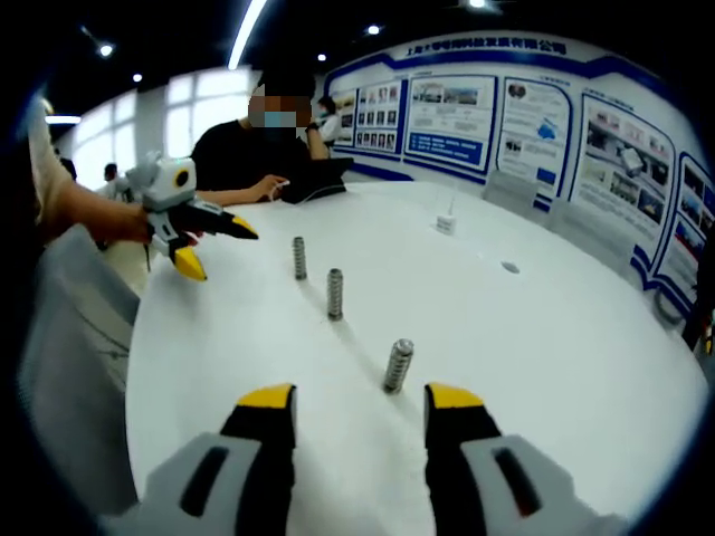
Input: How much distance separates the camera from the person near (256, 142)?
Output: Depth: 0.637 m.
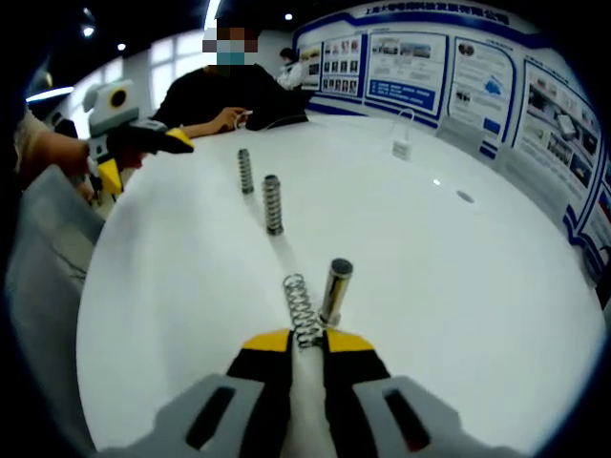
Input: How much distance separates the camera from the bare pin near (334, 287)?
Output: Depth: 0.095 m.
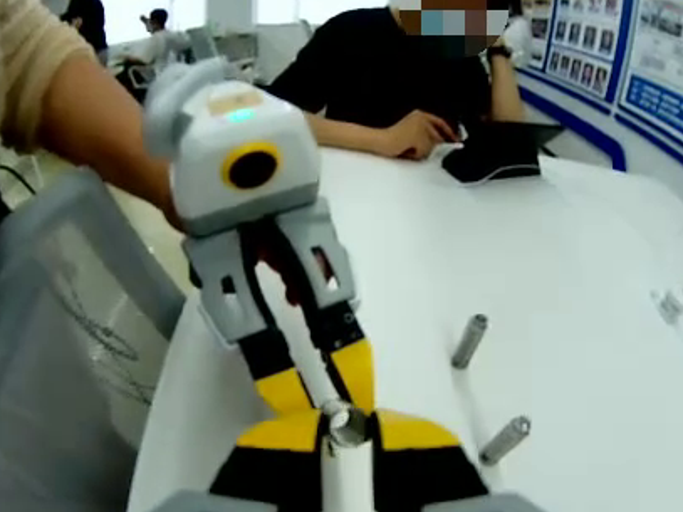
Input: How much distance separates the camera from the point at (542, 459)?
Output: Depth: 0.205 m.
